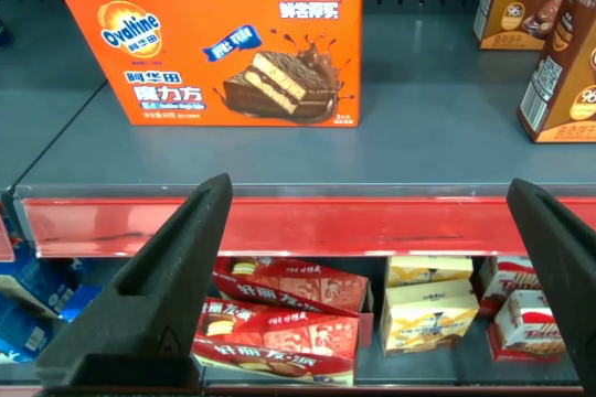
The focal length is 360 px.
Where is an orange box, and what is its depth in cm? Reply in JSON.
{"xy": [210, 62], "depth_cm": 26.6}
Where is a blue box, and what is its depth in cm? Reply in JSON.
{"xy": [29, 281], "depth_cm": 55.1}
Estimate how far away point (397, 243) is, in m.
0.25
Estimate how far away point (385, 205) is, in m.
0.24
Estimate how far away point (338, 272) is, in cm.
55.3
